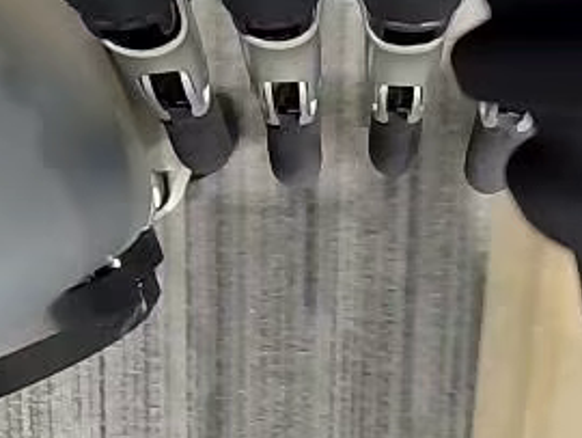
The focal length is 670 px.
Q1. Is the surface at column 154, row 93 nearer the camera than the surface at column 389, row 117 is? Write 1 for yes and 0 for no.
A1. 1

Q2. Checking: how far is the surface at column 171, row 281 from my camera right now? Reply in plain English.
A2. Close to 50.6 cm.

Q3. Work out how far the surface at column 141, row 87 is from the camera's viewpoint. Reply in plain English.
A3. Looks like 14.0 cm.

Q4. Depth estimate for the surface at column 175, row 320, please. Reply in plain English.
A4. 50.8 cm or so.

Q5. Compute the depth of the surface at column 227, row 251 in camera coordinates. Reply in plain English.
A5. Depth: 51.4 cm.

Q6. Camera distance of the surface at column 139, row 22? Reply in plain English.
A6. Maybe 11.4 cm.

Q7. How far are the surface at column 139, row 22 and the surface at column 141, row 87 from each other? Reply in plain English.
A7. Around 2.7 cm.

